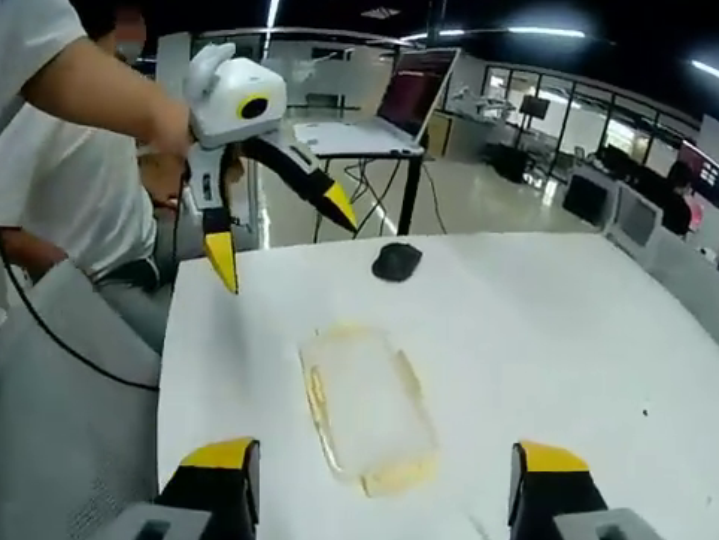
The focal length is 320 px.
the black mouse breadth (meters): 0.06
the black mouse distance to camera (meters): 0.49
